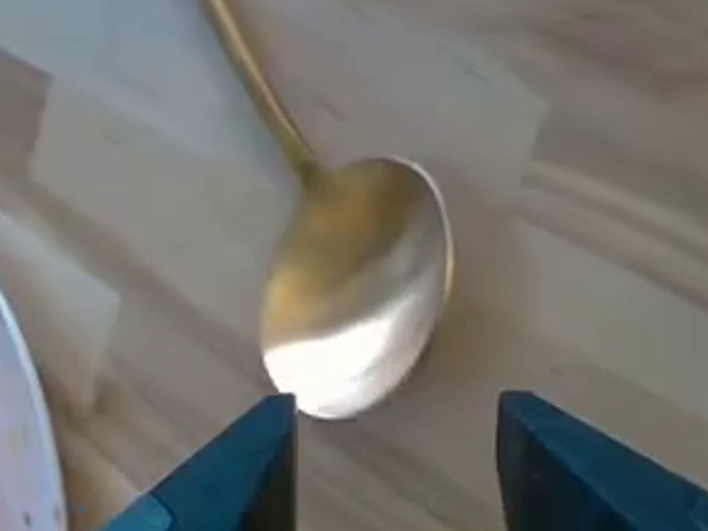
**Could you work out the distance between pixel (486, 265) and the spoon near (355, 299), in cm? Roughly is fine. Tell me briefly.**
Straight-line distance, pixel (486, 265) to the spoon near (355, 299): 3 cm.

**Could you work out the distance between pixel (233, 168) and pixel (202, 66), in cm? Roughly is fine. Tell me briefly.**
Straight-line distance, pixel (233, 168) to pixel (202, 66): 3 cm.

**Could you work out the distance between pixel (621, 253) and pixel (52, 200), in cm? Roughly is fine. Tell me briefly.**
Straight-line distance, pixel (621, 253) to pixel (52, 200): 15 cm.

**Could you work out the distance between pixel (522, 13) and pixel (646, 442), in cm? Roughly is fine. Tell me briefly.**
Straight-line distance, pixel (522, 13) to pixel (646, 442): 8 cm.

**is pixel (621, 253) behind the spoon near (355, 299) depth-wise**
Nope.

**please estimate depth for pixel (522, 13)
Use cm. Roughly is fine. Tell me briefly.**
Relative to the camera, pixel (522, 13) sits at a depth of 14 cm.

